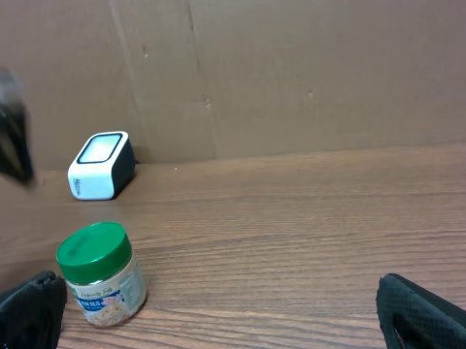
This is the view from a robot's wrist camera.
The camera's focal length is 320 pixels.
Prompt: How much space is there between your fingertips and the jar at (95,256), in cm?
Response: 23 cm

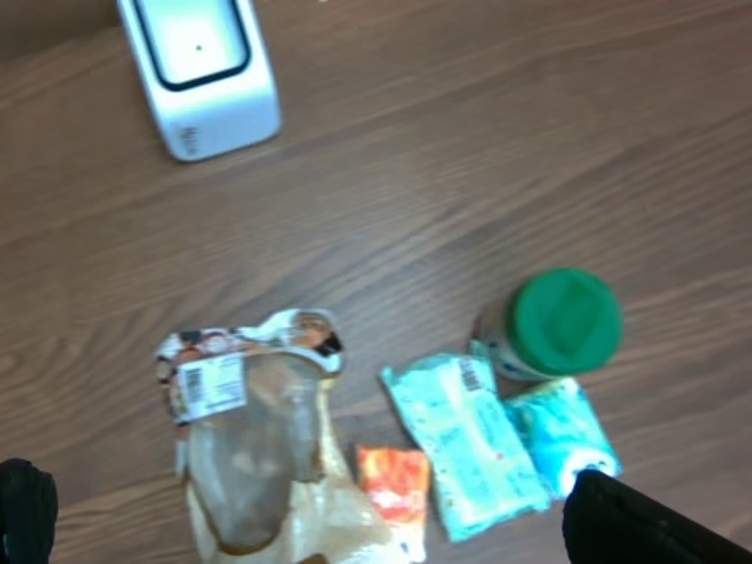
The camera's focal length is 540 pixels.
Prompt: How much space is there between your fingertips and the orange packet at (394,469), in cm?
Response: 29 cm

